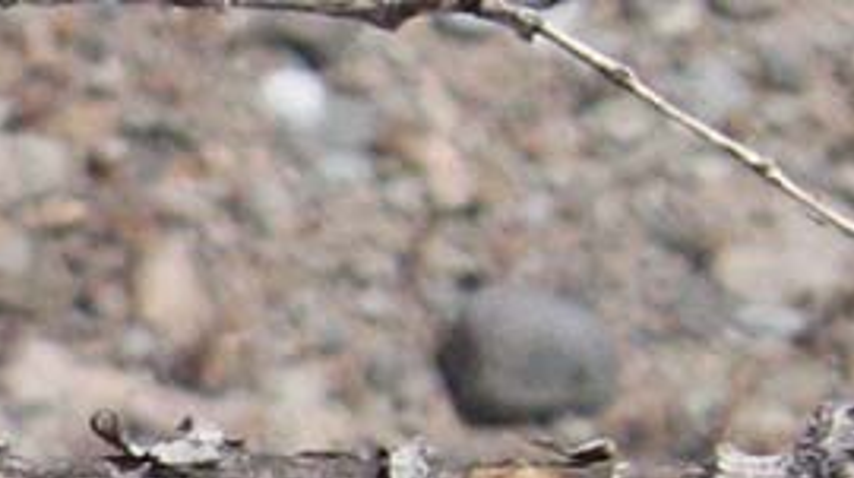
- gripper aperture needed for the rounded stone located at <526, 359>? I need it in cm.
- Approximately 2.7cm
